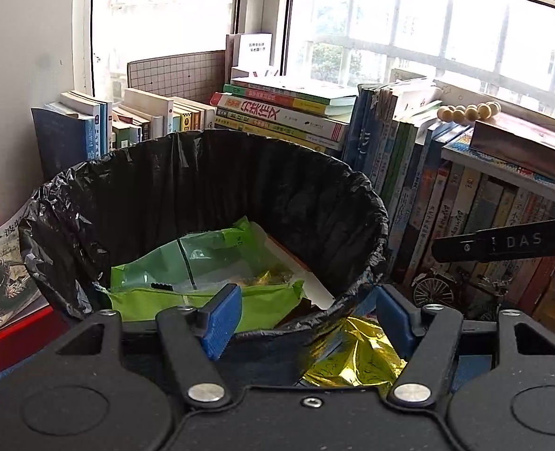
Question: What's the range from the camera to the spot at (86, 186)? Report lengths in centimetres. Answer in JSON.
Answer: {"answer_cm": 32.0}

Question: distance from camera to the spot at (66, 94)? Report lengths in centimetres. Answer in JSON.
Answer: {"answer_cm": 47.3}

Question: How far off is the spot at (384, 57) from whoever took this picture? Report lengths in centimetres. Answer in JSON.
Answer: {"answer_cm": 68.3}

Question: Report the depth value at the spot at (274, 14). Report lengths in centimetres. Answer in JSON.
Answer: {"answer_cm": 73.0}

